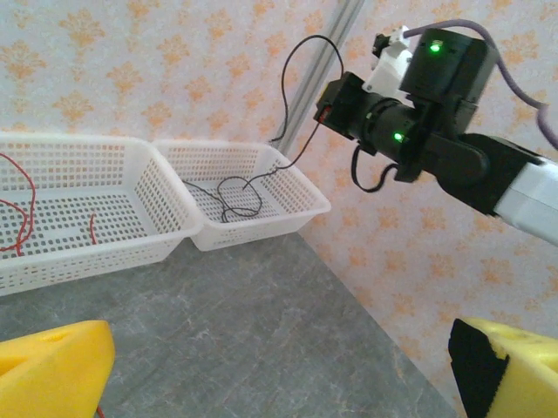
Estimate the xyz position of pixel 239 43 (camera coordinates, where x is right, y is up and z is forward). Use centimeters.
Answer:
(-6.8, 32.0, 65.8)

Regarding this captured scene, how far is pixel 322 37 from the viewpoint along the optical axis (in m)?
0.76

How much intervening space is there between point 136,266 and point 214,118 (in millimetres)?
360

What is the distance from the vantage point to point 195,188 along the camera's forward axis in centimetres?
78.1

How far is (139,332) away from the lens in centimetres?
47.9

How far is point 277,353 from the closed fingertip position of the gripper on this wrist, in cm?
49.3

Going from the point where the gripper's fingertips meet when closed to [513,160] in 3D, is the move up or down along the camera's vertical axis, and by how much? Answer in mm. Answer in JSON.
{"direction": "up", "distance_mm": 74}

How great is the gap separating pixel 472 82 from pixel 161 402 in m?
0.49

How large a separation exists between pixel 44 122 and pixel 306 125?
55.6 cm

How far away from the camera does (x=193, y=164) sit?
76.9cm

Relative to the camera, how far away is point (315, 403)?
50.6 cm

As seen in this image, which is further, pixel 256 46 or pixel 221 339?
pixel 256 46

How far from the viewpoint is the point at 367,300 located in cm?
78.9

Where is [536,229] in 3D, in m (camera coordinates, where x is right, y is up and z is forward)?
(0.208, -0.016, 0.269)

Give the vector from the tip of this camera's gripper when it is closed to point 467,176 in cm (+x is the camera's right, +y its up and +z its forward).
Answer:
(16.1, 6.3, 19.2)

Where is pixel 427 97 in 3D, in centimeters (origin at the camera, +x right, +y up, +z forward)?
(14.1, 10.3, 31.4)

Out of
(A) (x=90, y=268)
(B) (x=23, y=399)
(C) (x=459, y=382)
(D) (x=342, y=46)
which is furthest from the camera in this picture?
(D) (x=342, y=46)

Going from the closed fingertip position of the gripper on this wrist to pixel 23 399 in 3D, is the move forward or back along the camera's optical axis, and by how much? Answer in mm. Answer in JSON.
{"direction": "back", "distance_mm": 29}

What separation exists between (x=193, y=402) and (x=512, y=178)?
43.5 centimetres

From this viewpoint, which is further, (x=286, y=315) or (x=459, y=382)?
(x=286, y=315)

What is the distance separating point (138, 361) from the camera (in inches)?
17.60

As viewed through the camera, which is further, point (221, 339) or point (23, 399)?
point (221, 339)

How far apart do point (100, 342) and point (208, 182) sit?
0.74 meters

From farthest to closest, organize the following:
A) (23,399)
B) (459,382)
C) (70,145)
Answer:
1. (70,145)
2. (459,382)
3. (23,399)

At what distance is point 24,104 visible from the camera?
1.677 feet

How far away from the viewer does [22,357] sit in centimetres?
7.2

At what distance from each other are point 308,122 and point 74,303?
63.6 centimetres
